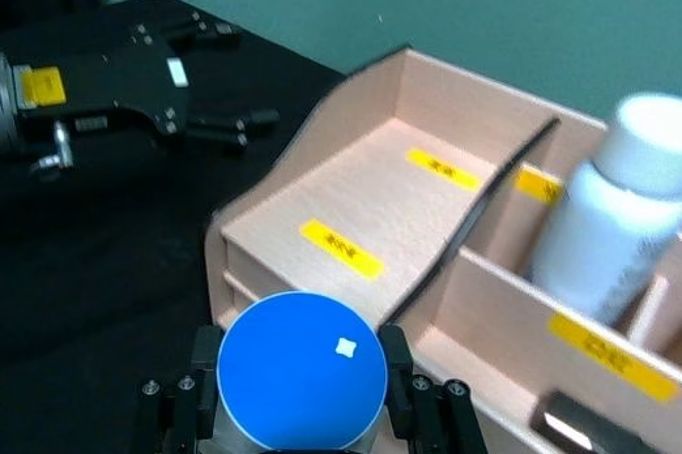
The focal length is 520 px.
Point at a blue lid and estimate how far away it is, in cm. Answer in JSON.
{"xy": [301, 376], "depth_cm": 13.9}
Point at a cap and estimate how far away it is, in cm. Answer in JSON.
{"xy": [647, 154], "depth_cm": 18.4}
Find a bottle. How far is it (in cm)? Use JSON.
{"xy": [621, 213], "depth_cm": 19.6}
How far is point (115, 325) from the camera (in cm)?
33.3
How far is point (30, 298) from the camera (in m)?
0.349
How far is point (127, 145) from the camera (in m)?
0.489
